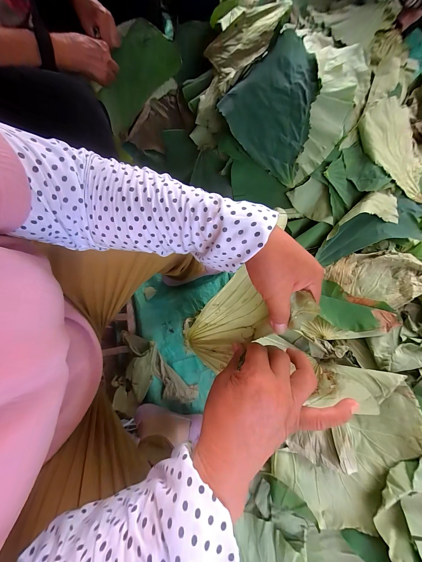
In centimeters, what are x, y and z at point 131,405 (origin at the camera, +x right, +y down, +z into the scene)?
(-24.2, 37.1, 68.3)

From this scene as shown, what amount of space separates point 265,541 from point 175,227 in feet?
2.789

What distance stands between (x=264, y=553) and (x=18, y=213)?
3.018ft

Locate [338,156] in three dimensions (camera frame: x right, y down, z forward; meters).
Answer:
(0.391, -0.388, 0.648)

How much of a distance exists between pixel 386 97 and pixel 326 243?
0.460 metres

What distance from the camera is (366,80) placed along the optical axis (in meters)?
0.581

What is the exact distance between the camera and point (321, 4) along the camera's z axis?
0.763 m

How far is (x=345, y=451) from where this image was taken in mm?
578

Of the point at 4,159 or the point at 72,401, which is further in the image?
the point at 72,401

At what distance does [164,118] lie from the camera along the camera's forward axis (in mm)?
894

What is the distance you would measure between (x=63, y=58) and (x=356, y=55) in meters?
0.767

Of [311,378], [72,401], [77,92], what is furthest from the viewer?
[77,92]

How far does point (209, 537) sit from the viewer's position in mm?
178

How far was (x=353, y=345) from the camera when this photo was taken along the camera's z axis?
678mm

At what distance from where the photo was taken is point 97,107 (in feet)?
1.519

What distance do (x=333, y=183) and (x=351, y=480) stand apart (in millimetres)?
830

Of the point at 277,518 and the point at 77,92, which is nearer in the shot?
the point at 77,92

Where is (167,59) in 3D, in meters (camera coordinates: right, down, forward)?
(-0.149, -0.754, 0.694)

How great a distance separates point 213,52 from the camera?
2.293 ft

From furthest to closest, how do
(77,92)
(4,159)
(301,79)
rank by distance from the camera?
(301,79)
(77,92)
(4,159)

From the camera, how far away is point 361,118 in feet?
2.049

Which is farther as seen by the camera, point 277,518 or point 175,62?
point 175,62

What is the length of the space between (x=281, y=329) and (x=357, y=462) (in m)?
0.603
